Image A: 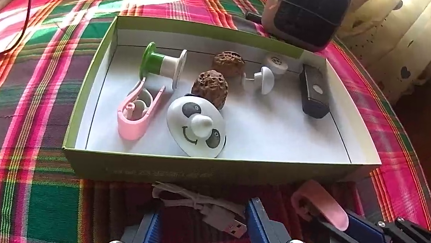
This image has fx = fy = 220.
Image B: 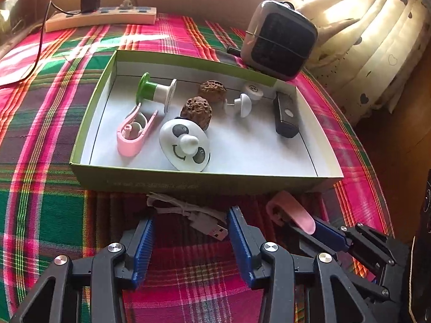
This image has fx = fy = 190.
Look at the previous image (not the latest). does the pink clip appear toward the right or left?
left
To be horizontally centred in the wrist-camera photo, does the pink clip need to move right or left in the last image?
right
